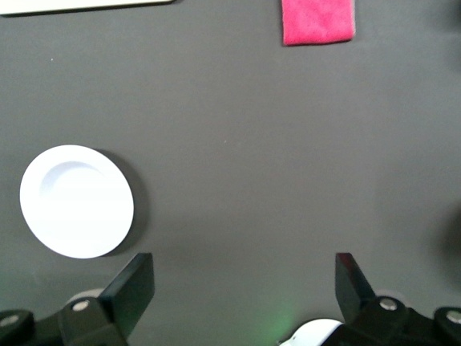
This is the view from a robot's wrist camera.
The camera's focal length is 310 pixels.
How wide is the round glossy white plate from the gripper's point of view, in m? 0.220 m
I want to know how far the round glossy white plate is from the camera. Report lengths in m. 0.602 m
